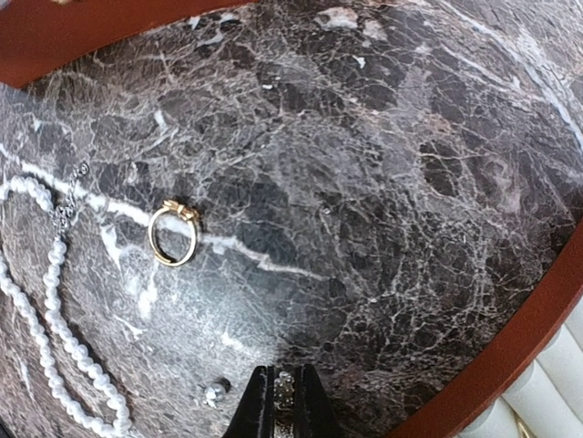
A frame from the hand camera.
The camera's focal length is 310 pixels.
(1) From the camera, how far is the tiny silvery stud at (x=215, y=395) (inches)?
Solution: About 4.0 in
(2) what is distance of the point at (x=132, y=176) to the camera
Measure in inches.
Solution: About 4.6 in
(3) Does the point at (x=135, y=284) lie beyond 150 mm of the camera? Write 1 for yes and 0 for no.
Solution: 0
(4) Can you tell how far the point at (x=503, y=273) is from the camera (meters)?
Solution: About 0.088 m
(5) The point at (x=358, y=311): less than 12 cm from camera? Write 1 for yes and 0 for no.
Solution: 1
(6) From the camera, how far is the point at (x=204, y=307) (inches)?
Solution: About 4.2 in
